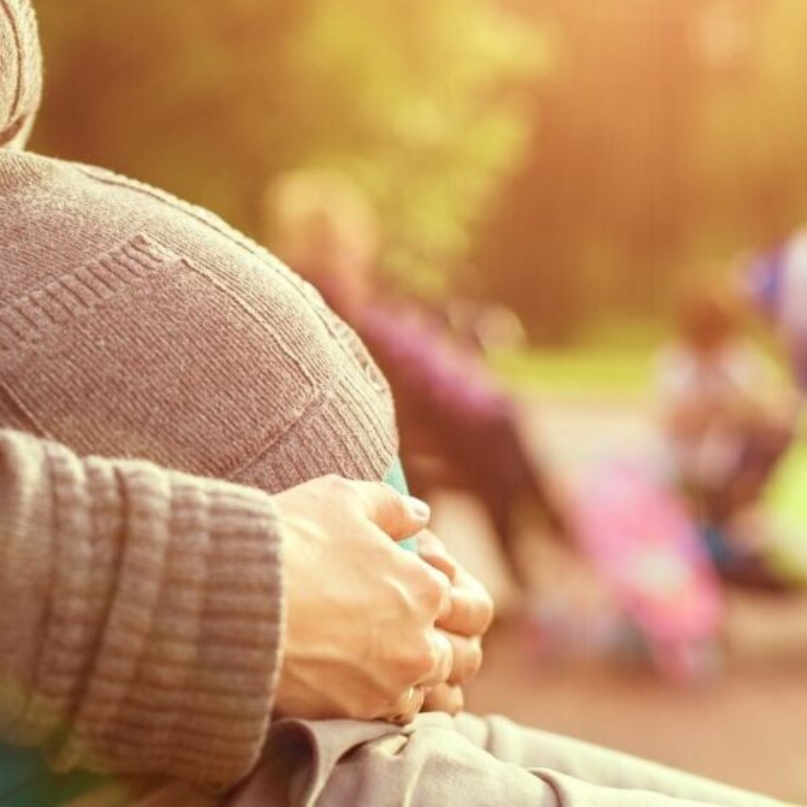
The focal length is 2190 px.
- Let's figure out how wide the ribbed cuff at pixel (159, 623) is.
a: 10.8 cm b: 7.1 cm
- a: 10.8 cm
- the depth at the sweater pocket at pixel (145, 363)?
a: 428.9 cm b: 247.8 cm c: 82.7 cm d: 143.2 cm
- c: 82.7 cm
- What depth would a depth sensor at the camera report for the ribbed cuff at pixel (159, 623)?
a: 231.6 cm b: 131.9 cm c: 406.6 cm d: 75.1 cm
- d: 75.1 cm
